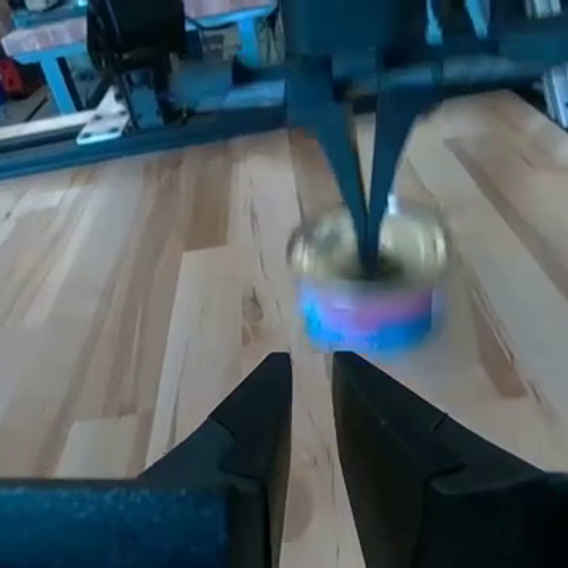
Q: Compute the distance along the gripper's forward axis from the finger tips to the gold-lidded tin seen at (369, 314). Use cm. Leave out the unit.
A: 13
Q: Left or right of the gripper: the gold-lidded tin?
A: right
